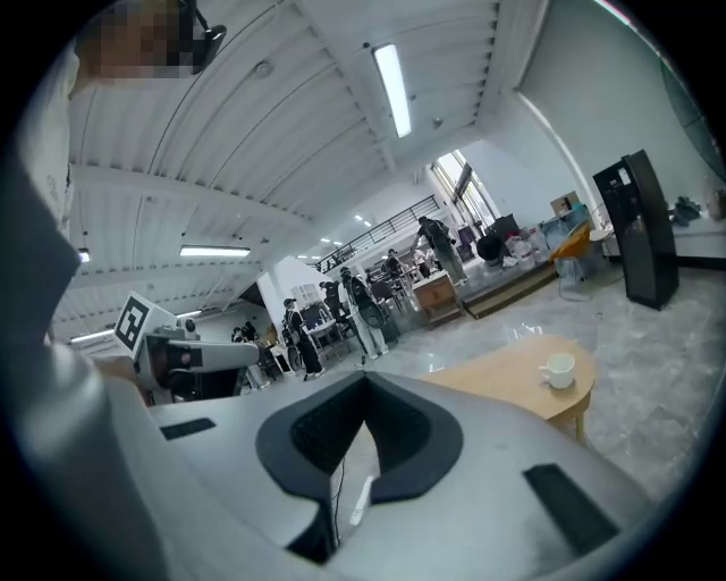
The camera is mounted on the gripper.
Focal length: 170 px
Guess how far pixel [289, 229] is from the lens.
about 326.3 cm
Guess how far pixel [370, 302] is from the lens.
about 263.5 cm
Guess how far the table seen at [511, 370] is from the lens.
about 56.4 cm
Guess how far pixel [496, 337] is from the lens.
about 150.0 cm
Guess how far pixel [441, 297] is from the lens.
about 257.8 cm
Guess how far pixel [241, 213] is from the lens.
about 199.6 cm
